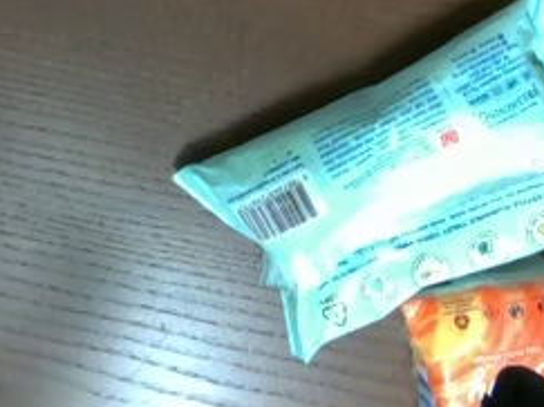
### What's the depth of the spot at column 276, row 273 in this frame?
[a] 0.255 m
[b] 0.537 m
a

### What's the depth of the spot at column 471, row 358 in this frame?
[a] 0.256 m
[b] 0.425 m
a

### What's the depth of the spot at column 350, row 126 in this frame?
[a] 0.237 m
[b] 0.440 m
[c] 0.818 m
a

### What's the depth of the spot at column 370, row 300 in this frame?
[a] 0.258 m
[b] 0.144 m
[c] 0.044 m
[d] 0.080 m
a

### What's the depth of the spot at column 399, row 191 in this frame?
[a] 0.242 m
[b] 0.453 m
a

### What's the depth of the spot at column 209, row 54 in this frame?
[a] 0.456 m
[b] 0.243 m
b

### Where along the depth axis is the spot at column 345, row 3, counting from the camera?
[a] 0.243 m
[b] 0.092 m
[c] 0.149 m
a

